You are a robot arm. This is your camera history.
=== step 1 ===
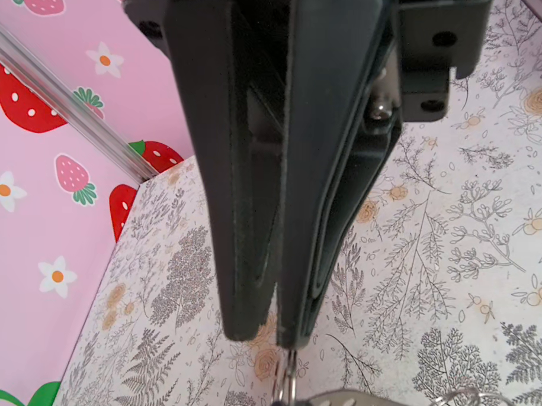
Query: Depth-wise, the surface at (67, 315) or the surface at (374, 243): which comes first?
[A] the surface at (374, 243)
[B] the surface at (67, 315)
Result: A
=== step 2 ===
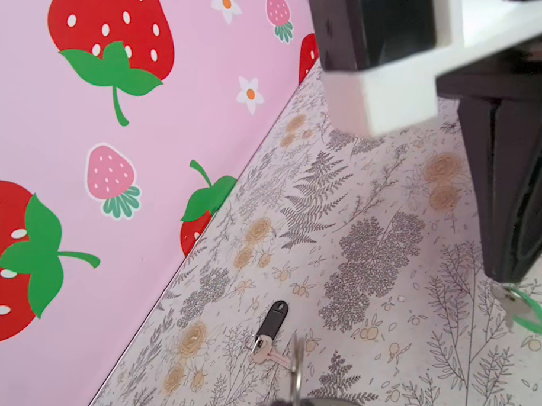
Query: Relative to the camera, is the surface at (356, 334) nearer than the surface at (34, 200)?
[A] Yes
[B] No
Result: A
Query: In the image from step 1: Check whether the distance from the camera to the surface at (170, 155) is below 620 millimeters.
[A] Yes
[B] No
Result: B
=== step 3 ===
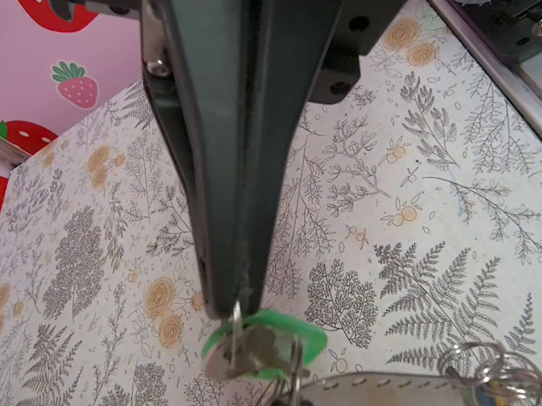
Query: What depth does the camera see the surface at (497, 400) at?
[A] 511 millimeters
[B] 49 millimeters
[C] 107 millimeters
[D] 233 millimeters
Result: D
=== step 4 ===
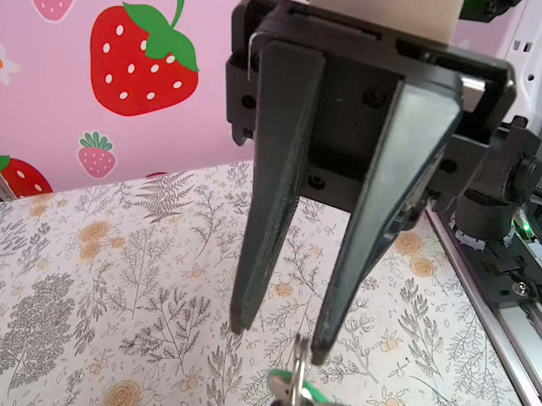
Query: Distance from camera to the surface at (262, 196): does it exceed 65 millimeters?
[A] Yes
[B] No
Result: A
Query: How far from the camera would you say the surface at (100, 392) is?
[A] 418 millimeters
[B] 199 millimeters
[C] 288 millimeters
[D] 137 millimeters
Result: A
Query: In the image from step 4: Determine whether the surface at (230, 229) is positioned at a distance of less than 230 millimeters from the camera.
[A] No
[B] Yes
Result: A
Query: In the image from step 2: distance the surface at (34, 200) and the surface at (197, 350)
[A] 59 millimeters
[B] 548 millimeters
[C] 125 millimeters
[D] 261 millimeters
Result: D
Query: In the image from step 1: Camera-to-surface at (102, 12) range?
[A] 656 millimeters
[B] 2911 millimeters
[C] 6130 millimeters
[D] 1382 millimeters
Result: A
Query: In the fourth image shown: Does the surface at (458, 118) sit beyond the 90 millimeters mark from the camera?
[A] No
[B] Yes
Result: B
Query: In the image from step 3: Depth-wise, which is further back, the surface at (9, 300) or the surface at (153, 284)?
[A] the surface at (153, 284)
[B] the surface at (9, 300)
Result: B
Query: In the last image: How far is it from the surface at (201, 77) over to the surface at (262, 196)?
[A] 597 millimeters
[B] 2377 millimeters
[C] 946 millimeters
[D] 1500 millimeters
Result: A
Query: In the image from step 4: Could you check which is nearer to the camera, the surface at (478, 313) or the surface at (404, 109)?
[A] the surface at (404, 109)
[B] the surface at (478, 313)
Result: A
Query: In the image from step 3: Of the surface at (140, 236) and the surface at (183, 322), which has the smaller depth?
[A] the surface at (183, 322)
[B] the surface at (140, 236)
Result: A
